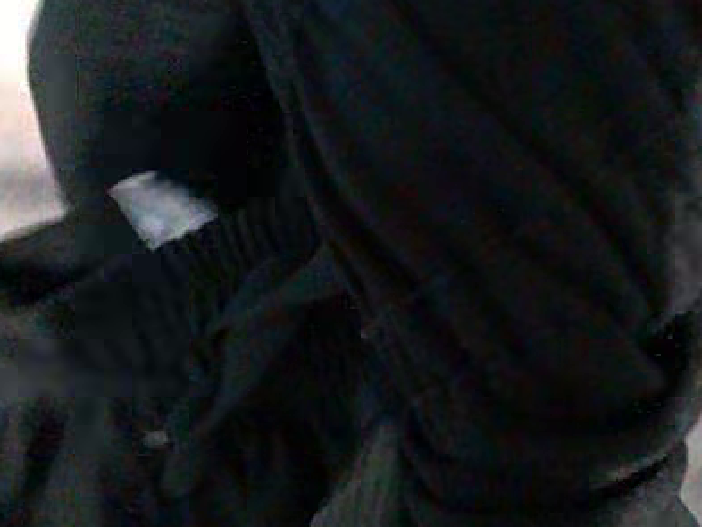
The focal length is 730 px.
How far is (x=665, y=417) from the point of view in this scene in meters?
0.056

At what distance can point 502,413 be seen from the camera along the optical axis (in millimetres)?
57

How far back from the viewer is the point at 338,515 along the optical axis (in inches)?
2.50

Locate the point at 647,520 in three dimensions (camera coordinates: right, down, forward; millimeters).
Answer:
(25, 22, 58)

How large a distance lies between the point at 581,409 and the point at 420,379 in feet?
0.045

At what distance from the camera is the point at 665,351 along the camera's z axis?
59 millimetres

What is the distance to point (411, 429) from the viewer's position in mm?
62

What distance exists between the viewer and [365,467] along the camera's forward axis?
2.52 inches

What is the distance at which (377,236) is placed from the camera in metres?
0.062

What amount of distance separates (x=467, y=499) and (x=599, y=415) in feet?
0.042

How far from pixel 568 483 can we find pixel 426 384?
0.56 inches

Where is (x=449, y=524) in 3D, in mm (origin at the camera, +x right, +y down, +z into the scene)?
(8, 22, 59)

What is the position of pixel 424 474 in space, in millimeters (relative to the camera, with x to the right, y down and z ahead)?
(6, 18, 60)

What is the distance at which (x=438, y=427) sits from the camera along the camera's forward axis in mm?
59

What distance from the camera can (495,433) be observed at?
0.057m
